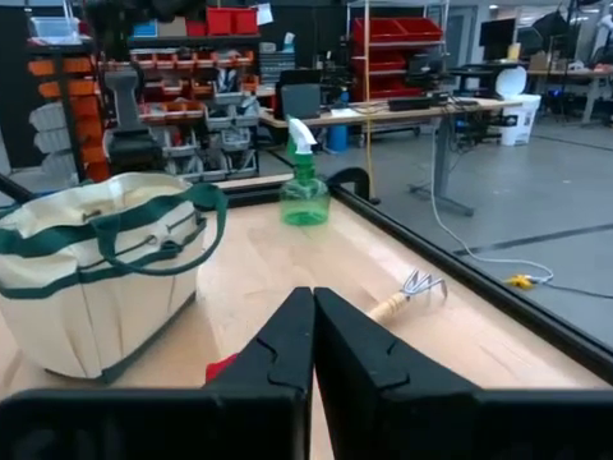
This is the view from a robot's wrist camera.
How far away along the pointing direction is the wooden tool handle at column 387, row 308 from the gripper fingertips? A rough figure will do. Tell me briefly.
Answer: About 11 inches, forward only.
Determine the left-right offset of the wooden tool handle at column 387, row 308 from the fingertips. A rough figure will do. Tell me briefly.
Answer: Roughly 4 inches right.
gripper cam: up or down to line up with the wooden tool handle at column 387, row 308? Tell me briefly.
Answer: Should be down.
